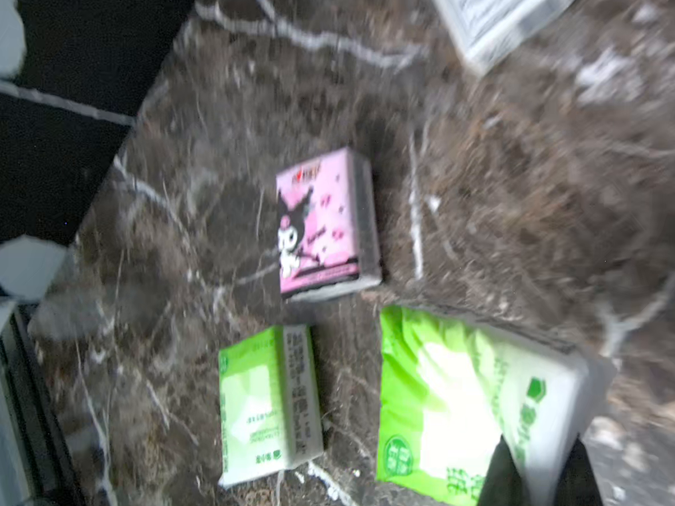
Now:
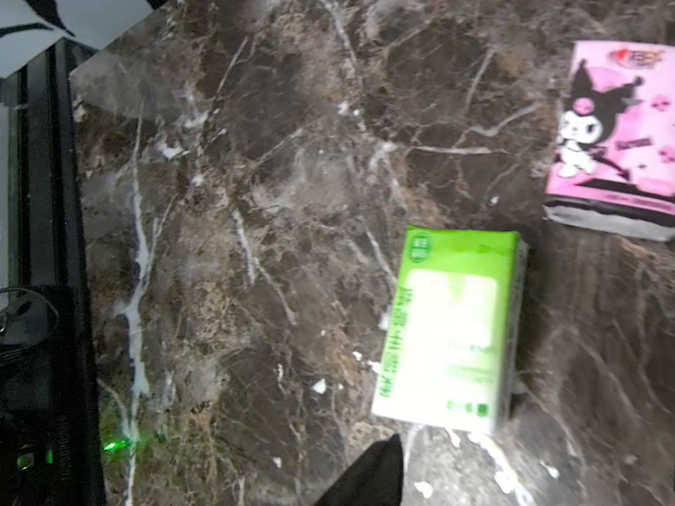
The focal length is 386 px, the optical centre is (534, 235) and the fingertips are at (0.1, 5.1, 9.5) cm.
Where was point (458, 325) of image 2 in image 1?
[250, 406]
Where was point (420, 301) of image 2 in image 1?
[229, 399]
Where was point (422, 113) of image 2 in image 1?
[234, 256]
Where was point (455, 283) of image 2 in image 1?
[243, 378]
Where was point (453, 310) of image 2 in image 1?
[246, 397]
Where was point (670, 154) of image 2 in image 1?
[339, 231]
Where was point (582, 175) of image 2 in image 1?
[294, 271]
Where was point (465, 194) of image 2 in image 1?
[270, 303]
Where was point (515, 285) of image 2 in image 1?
[292, 359]
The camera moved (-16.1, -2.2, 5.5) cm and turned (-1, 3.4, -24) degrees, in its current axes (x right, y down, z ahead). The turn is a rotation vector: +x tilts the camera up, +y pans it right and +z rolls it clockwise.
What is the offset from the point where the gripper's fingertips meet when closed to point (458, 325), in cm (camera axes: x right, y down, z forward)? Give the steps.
Same point in image 1: (250, 406)
Lens distortion: small
Corrected for the turn = (250, 406) rotated by (1, -3.4, 24) degrees = (168, 266)
Shift in x = 168 - 458 = -290 px
Pixels from centre = 168 - 534 = -366 px
Depth = (focal length * move right - pixels from centre * move ahead) / shift = (386 * (-16.1) - (-366) * 5.5) / (-290) = (-6214.6 - (-2013)) / (-290) = -4201.6 / (-290) = 14.5 cm
Right of the camera ~ -2.8 cm
Down from the camera ~ 3.2 cm
From the fingertips = (right, down, depth) - fingertips = (-2.8, 3.2, 14.5) - (0.1, 5.1, 9.5) = (-2.9, -1.9, 5.0) cm
Between the fingers? no
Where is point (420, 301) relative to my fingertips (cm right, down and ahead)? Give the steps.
Same point in image 1: (229, 399)
Lens distortion: small
Corrected for the turn = (229, 399) rotated by (1, -3.4, 24) degrees = (150, 250)
Shift in x = 150 - 420 = -270 px
Pixels from centre = 150 - 534 = -384 px
Depth = (focal length * move right - pixels from centre * move ahead) / shift = (386 * (-16.1) - (-384) * 5.5) / (-270) = (-6214.6 - (-2112)) / (-270) = -4102.6 / (-270) = 15.2 cm
Right of the camera ~ -4.5 cm
Down from the camera ~ 2.4 cm
From the fingertips = (right, down, depth) - fingertips = (-4.5, 2.4, 15.2) - (0.1, 5.1, 9.5) = (-4.6, -2.7, 5.7) cm
Between the fingers? no
